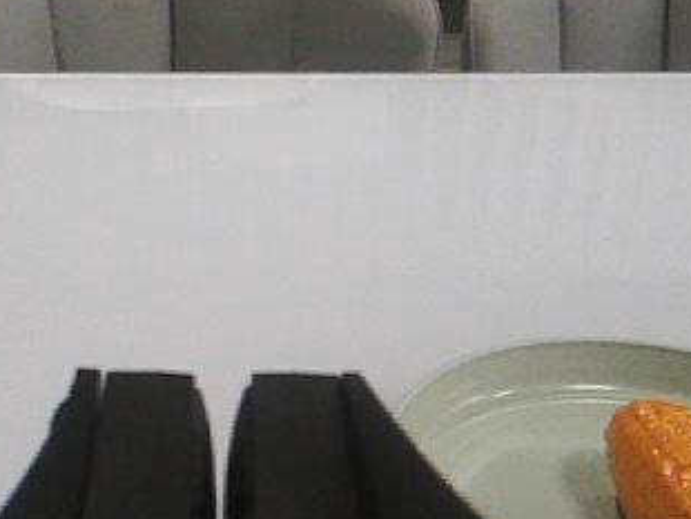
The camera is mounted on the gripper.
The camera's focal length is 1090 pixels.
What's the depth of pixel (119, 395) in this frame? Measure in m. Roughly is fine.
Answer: Roughly 0.11 meters
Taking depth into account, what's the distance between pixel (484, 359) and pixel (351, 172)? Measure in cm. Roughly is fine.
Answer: Roughly 28 centimeters
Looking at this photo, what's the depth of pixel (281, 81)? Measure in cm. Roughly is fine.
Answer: Roughly 86 centimeters
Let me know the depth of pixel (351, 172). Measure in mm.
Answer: Roughly 695 millimeters
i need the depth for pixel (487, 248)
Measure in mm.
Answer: Roughly 605 millimeters
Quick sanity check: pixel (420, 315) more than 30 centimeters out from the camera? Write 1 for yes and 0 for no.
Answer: 1
